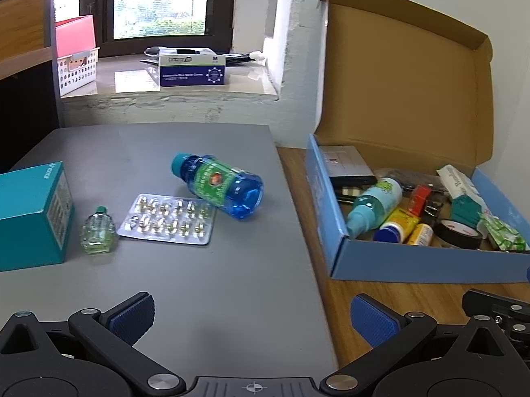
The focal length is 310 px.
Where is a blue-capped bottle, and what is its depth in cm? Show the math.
Pixel: (233, 190)
Endpoints: (207, 200), (224, 163)
Size in pixels = √((224 − 207)² + (200 − 163)²) = 41 px
True size ≈ 3.7 cm
Distance from the camera = focal length × true size ÷ size in pixels = 310 × 3.7 ÷ 41 = 28.0 cm
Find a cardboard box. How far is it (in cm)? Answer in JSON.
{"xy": [413, 102], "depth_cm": 42.1}
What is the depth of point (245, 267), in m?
0.24
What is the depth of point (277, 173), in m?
0.36
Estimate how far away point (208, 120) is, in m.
0.52
